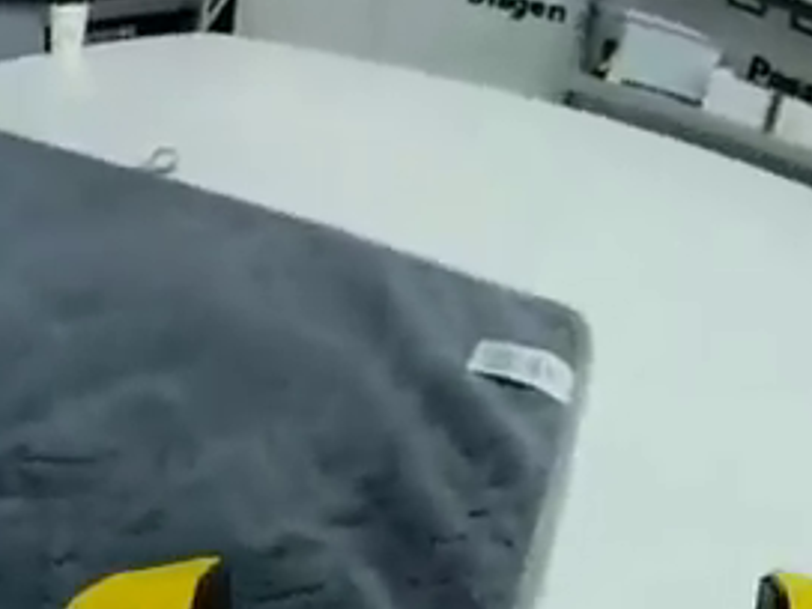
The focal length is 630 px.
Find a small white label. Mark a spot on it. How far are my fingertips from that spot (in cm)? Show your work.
Where the fingertips would meet: pixel (530, 550), depth ≈ 12.8 cm
Small white label: pixel (520, 368), depth ≈ 30.7 cm
Ahead = object depth − fingertip depth = 30.7 − 12.8 = 17.9 cm
Right of the fingertips ≈ 1.0 cm
Down from the fingertips ≈ -1.8 cm
Distance = √(ahead² + right² + down²) = √(17.9² + 1.0² + (-1.8)²) = 18.0 cm
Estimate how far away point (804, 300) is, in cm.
50.7
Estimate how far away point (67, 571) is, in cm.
14.9
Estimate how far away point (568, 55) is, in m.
2.680
